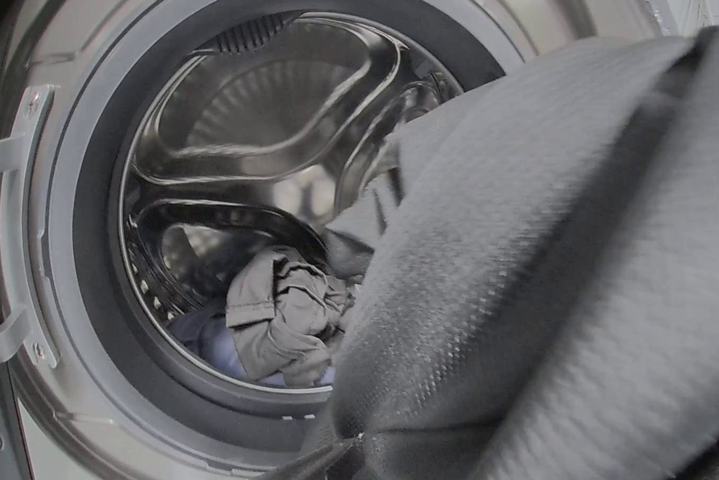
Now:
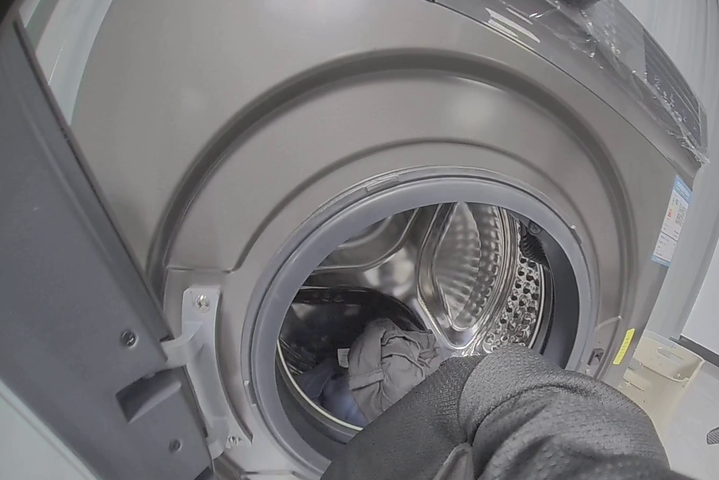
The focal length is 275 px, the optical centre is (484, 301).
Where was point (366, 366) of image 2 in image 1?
[250, 296]
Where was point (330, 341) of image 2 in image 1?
[226, 280]
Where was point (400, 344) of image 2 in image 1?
[303, 277]
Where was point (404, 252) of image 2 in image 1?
[323, 170]
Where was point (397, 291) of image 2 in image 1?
[315, 223]
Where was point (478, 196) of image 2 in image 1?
out of view
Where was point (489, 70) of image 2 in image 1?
out of view
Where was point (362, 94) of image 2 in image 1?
out of view
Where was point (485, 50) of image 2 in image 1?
out of view
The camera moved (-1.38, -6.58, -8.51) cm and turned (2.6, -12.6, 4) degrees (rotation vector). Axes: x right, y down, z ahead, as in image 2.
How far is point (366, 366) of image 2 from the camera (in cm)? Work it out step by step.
In image 1: (250, 296)
Lens distortion: too large to triangulate
Depth by eye ≈ 34.2 cm
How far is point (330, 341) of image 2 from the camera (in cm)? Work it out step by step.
In image 1: (226, 280)
Lens distortion: too large to triangulate
Depth by eye ≈ 45.2 cm
